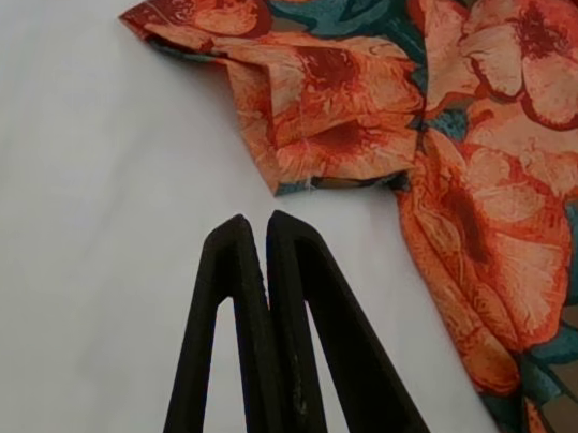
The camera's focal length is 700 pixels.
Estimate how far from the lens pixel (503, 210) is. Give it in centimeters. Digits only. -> 33.2
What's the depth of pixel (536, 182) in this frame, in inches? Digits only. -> 13.5
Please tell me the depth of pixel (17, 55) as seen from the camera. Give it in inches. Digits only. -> 13.8
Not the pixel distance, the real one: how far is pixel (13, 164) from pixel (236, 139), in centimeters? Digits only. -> 10.6
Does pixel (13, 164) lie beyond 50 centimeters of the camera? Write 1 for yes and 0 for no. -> 0
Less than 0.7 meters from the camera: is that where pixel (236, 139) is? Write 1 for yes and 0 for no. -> 1
